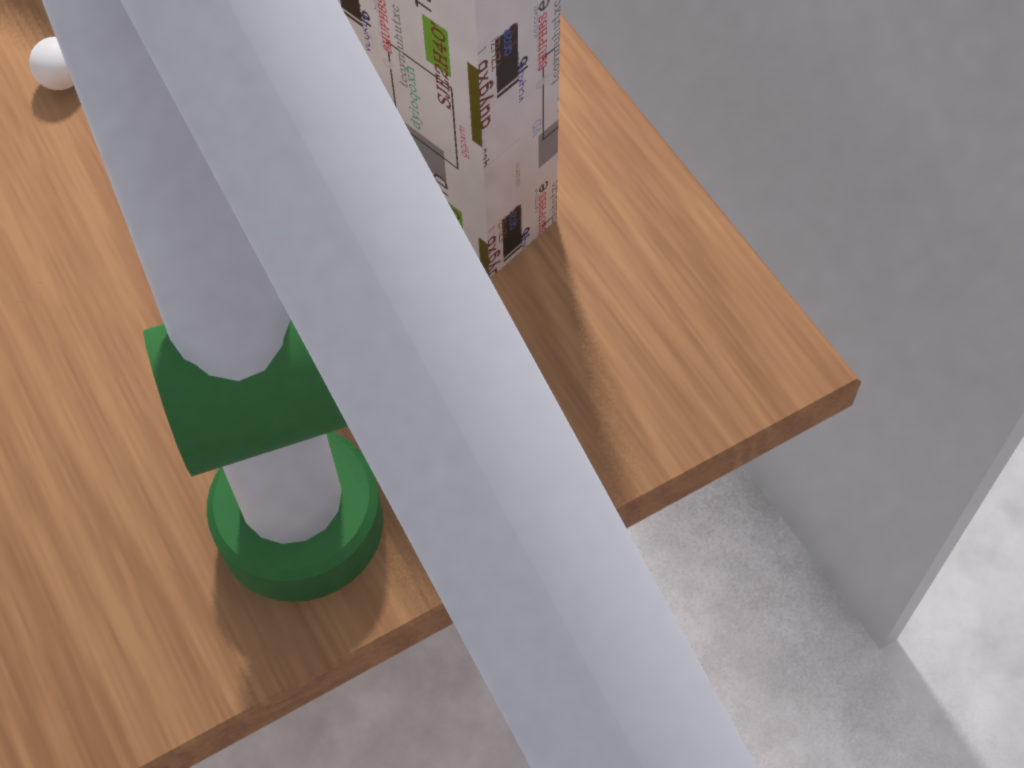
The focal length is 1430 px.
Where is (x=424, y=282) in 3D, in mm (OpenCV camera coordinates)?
(-21, -24, 338)

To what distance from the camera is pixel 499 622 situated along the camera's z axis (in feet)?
1.097

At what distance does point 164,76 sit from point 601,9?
0.949m

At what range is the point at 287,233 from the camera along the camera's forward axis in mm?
342

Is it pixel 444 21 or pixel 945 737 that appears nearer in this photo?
pixel 444 21

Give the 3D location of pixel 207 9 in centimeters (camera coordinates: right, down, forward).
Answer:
(-7.3, -9.0, 34.2)

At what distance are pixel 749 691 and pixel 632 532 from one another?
192 millimetres

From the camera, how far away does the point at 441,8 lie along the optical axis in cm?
64.0

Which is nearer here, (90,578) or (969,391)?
(90,578)

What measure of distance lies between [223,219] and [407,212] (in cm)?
19.4

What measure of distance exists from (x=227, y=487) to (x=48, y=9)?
0.949 feet

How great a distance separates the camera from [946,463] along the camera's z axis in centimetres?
107.3

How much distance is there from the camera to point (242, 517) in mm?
690

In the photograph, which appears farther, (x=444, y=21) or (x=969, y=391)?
(x=969, y=391)

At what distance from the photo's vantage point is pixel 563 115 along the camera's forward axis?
0.859 metres

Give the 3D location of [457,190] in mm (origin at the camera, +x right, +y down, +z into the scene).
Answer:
(-29, -102, 753)

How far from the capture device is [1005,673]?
1336mm

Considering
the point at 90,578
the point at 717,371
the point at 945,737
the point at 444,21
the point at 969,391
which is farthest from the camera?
the point at 945,737

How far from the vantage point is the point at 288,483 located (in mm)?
631

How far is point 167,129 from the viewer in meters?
0.487

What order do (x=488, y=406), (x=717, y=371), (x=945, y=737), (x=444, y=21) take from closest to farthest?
(x=488, y=406) → (x=444, y=21) → (x=717, y=371) → (x=945, y=737)

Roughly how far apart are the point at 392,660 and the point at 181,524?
2.152 feet

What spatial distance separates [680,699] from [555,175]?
0.486m
